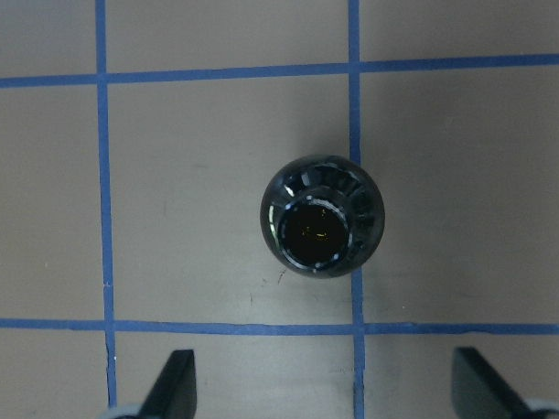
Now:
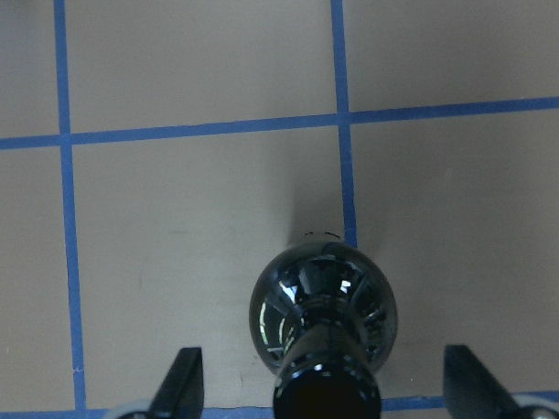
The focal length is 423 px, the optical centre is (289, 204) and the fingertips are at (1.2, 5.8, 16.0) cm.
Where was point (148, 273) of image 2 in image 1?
[172, 203]
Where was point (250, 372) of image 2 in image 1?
[259, 294]
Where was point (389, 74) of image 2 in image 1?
[399, 27]
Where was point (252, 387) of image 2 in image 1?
[260, 307]
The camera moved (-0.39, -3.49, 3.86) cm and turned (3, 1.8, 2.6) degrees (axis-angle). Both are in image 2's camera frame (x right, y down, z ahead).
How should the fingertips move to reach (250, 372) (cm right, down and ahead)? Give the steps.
Same point in image 1: (259, 294)
Lens distortion: small
Corrected for the turn = (259, 294) rotated by (-3, -1.8, -2.6) degrees = (250, 319)
Disparity in y = 319 - 372 = -53 px
Pixels from centre = 319 - 204 = 115 px
Depth = (focal length * move down - pixels from centre * move ahead) / disparity = (423 * (-3.49) - 115 * 3.86) / (-53) = (-1476.27 - 443.9) / (-53) = -1920.17 / (-53) = 36.2 cm
Right of the camera = (x - centre x) * depth / focal length = (250 - 289) * 36.2 / 423 = -3.3 cm
Down from the camera = (y - centre y) * depth / focal length = (372 - 204) * 36.2 / 423 = 14.4 cm
From the fingertips = (right, down, depth) - fingertips = (-3.3, 14.4, 36.2) - (1.2, 5.8, 16.0) = (-4.5, 8.6, 20.2) cm
Between the fingers? no
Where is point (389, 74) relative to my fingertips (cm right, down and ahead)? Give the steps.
Same point in image 1: (399, 27)
Lens distortion: small
Corrected for the turn = (399, 27) rotated by (-3, -1.8, -2.6) degrees = (375, 49)
Disparity in y = 49 - 74 = -25 px
Pixels from centre = 49 - 204 = -155 px
Depth = (focal length * move down - pixels from centre * move ahead) / disparity = (423 * (-3.49) - (-155) * 3.86) / (-25) = (-1476.27 - (-598.3)) / (-25) = -877.97 / (-25) = 35.1 cm
Right of the camera = (x - centre x) * depth / focal length = (389 - 289) * 35.1 / 423 = 8.3 cm
Down from the camera = (y - centre y) * depth / focal length = (74 - 204) * 35.1 / 423 = -10.8 cm
From the fingertips = (right, down, depth) - fingertips = (8.3, -10.8, 35.1) - (1.2, 5.8, 16.0) = (7.1, -16.6, 19.1) cm
Between the fingers? no
